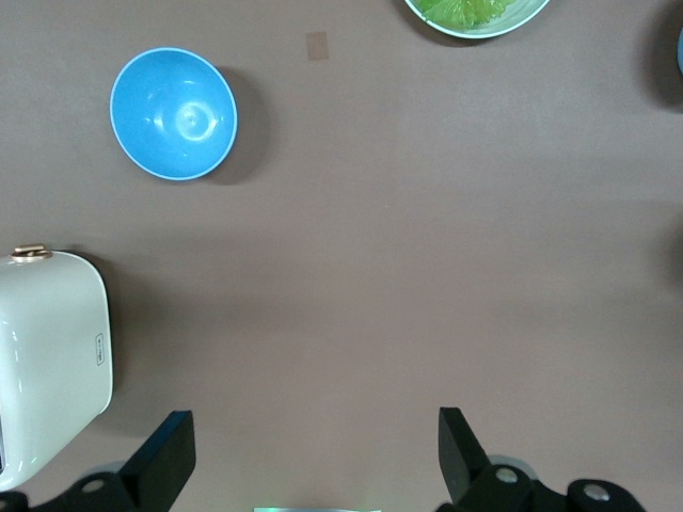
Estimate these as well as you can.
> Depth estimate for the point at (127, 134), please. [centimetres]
About 44.4 cm.
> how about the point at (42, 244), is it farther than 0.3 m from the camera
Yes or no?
Yes.
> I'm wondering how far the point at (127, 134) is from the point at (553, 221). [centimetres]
About 50.7 cm.
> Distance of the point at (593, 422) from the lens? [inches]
About 22.8 in.
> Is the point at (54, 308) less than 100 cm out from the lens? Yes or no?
Yes.
